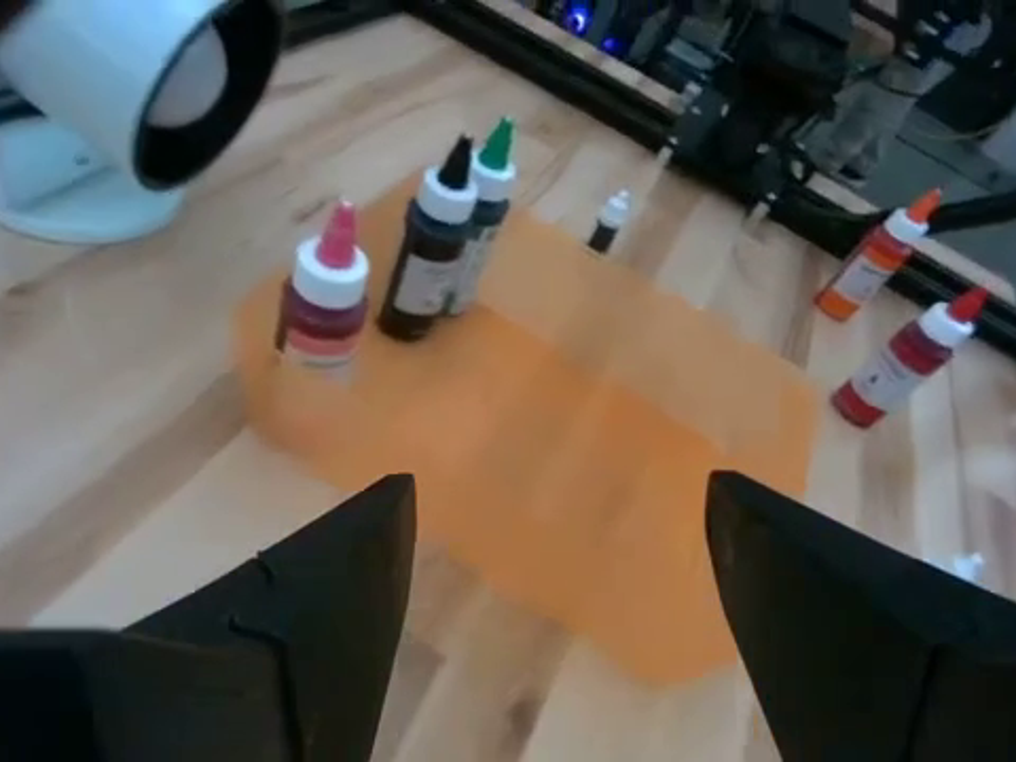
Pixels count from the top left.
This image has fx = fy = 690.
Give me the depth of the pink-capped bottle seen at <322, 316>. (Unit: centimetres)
Around 26.4 cm.
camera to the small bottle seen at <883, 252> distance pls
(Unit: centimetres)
It's about 54.1 cm away.
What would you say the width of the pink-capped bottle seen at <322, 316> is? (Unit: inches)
1.2 in or so.
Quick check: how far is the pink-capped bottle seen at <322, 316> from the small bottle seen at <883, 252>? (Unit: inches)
approx 18.5 in
